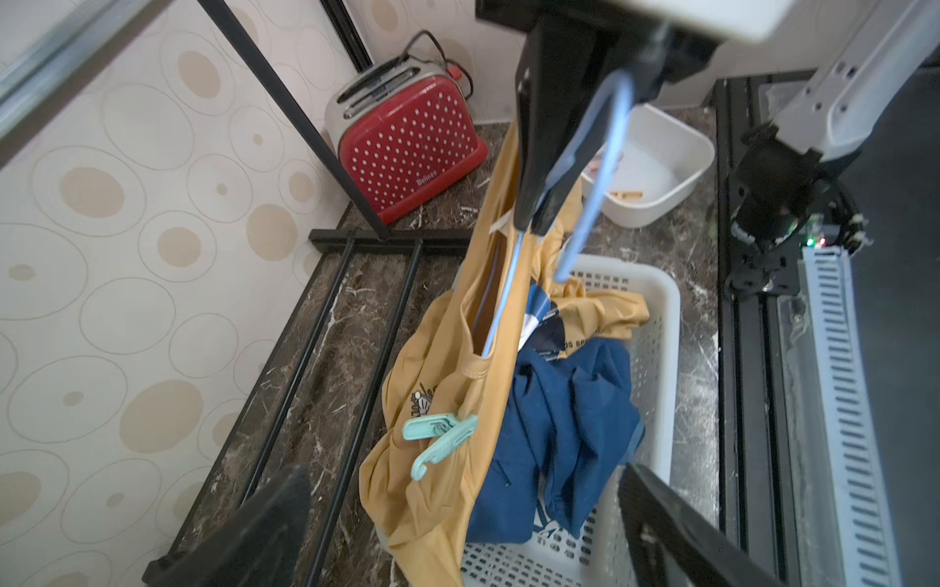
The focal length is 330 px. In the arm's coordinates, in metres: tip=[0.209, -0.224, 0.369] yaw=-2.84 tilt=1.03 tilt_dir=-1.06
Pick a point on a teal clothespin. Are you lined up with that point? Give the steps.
Teal clothespin: at (442, 424)
Going straight down, the gripper lands at: (553, 490)
Offset right in the image: about -0.056 m
Offset up in the image: about 0.035 m
Image right, in the arm's axes = (cos(yaw), sin(yaw)) = (cos(-2.84), sin(-2.84)) = (-0.955, -0.297)
Image up, in the arm's axes = (-sin(yaw), cos(yaw)) = (0.297, -0.955)
Move = offset right * image right + offset up * image up = -0.056 * (-0.955, -0.297) + 0.035 * (0.297, -0.955) = (0.064, -0.017) m
New position = tip + move = (0.209, -0.224) + (0.064, -0.017) = (0.273, -0.241) m
Distance to move = sqrt(0.064^2 + (-0.017)^2) = 0.066 m
Lined up (within 0.02 m)? 0.066 >= 0.02, so no
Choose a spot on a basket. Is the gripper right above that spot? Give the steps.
Basket: at (556, 561)
Going straight down, the gripper lands at: (553, 490)
Offset right in the image: about -0.016 m
Offset up in the image: about -0.062 m
Image right, in the arm's axes = (cos(yaw), sin(yaw)) = (cos(-2.84), sin(-2.84)) = (-0.955, -0.297)
Image up, in the arm's axes = (-sin(yaw), cos(yaw)) = (0.297, -0.955)
Move = offset right * image right + offset up * image up = -0.016 * (-0.955, -0.297) + (-0.062) * (0.297, -0.955) = (-0.003, 0.064) m
New position = tip + move = (0.209, -0.224) + (-0.003, 0.064) = (0.206, -0.160) m
Distance to move = sqrt((-0.003)^2 + 0.064^2) = 0.064 m
Lined up (within 0.02 m)? 0.064 >= 0.02, so no
